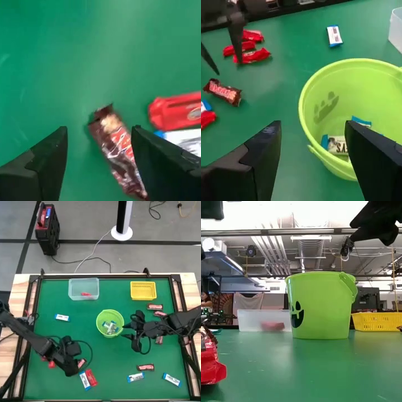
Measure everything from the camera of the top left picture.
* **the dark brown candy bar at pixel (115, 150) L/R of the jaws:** right
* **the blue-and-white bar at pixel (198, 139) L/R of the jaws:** right
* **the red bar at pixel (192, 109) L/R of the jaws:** right
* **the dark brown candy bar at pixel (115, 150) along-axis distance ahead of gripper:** 3 cm
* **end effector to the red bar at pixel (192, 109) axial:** 7 cm
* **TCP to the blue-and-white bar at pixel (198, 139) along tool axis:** 6 cm
